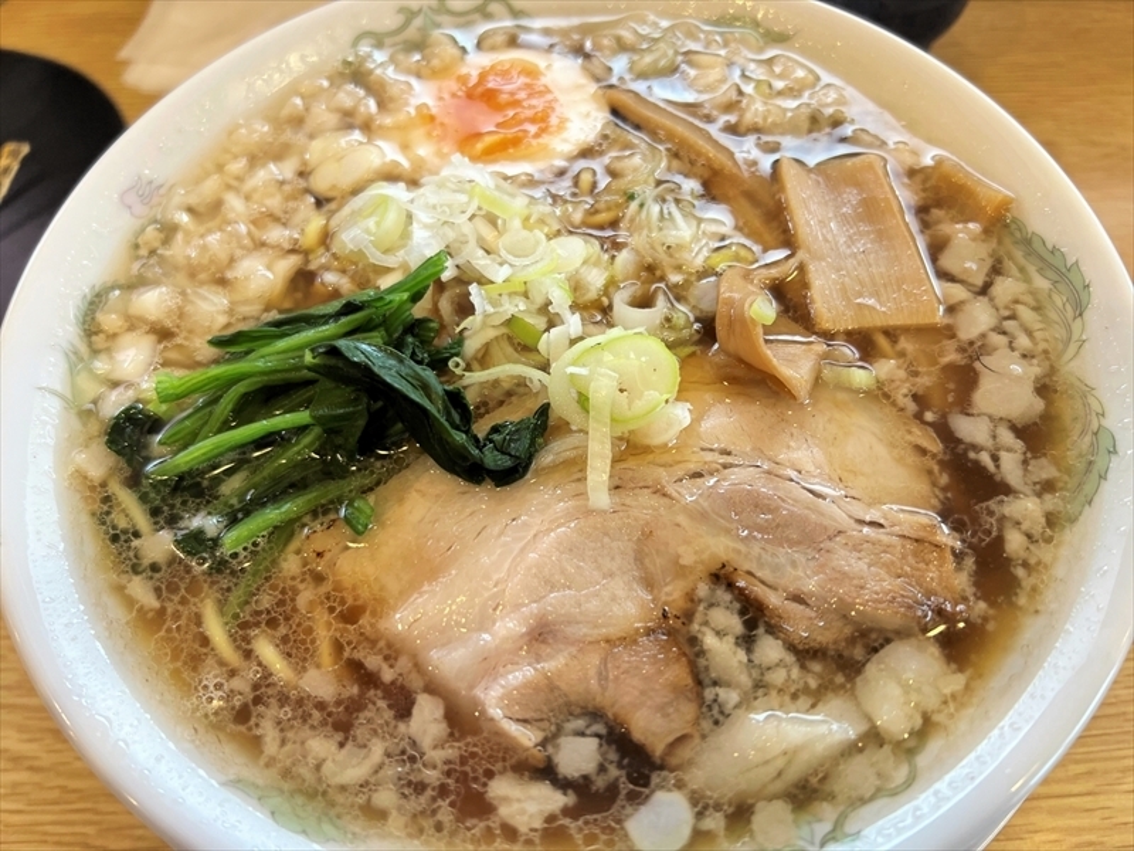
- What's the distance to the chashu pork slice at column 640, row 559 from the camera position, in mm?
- 196 mm.
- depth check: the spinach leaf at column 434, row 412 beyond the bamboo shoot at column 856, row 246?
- Nope.
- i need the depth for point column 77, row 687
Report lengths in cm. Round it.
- 18 cm.
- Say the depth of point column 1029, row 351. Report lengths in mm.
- 218 mm.
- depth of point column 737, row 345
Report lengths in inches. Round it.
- 8 in.
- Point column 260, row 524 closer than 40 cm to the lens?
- Yep.
